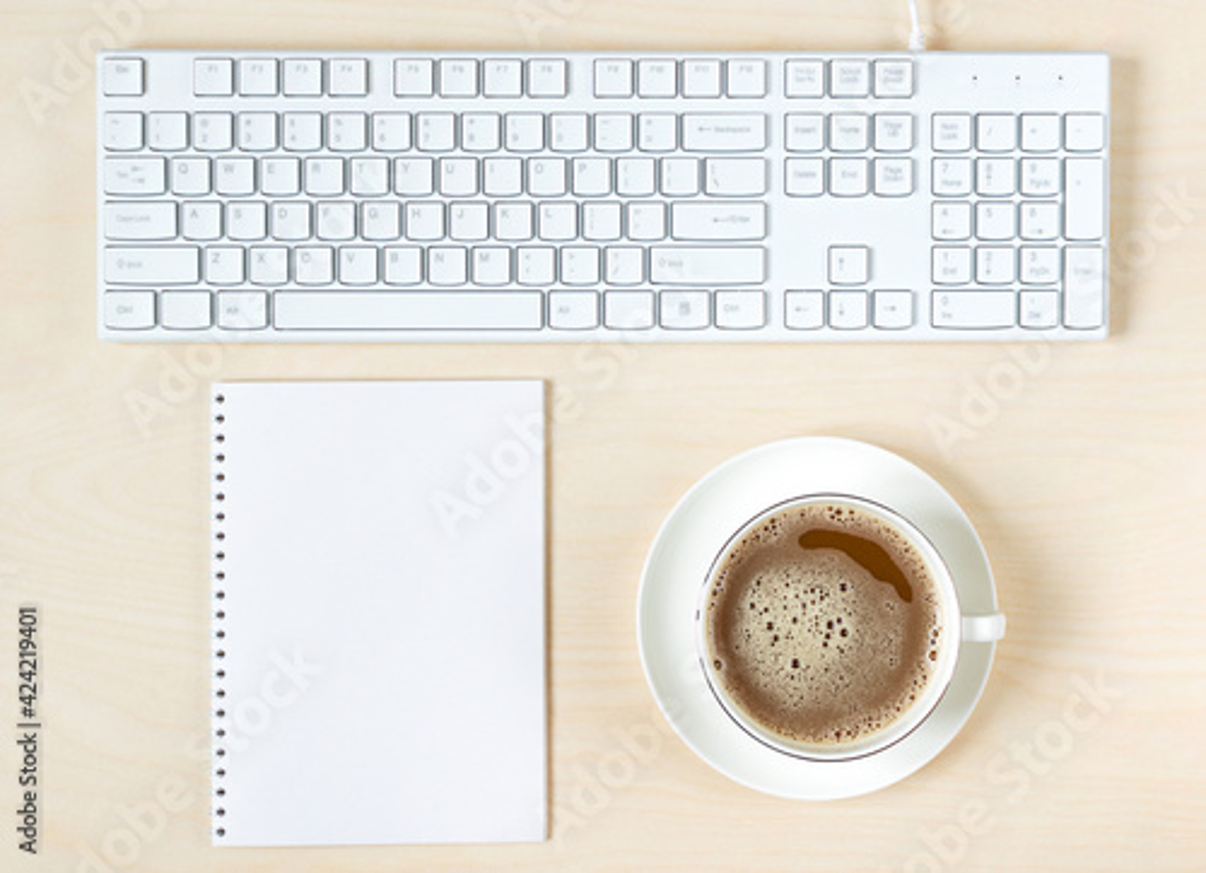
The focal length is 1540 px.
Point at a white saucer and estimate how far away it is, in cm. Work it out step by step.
Position in the image: (710, 538)
Endpoints: (748, 784), (845, 442)
Apparent size = sqrt((845 - 748)^2 + (784 - 442)^2) = 355 px
Physical size: about 15.3 cm
Distance = focal length * physical size / apparent size = 1540 * 15.3 / 355 = 66.4 cm
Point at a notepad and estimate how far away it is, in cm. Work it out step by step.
Position in the image: (377, 613)
Endpoints: (372, 840), (382, 382)
Apparent size = sqrt((382 - 372)^2 + (840 - 382)^2) = 458 px
Physical size: about 20.0 cm
Distance = focal length * physical size / apparent size = 1540 * 20.0 / 458 = 67.2 cm
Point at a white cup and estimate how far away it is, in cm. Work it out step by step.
Position in the image: (946, 640)
Endpoints: (705, 674), (999, 613)
Apparent size = sqrt((999 - 705)^2 + (674 - 613)^2) = 300 px
Physical size: about 12.3 cm
Distance = focal length * physical size / apparent size = 1540 * 12.3 / 300 = 63.1 cm
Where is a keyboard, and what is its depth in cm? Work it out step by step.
Position in the image: (604, 196)
Endpoints: (104, 196), (1103, 196)
Apparent size = 1103 - 104 = 999 px
Physical size: about 42.8 cm
Distance = focal length * physical size / apparent size = 1540 * 42.8 / 999 = 66.0 cm
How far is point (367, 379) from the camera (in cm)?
67.6
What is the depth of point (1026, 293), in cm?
66.3
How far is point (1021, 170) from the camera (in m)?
0.660
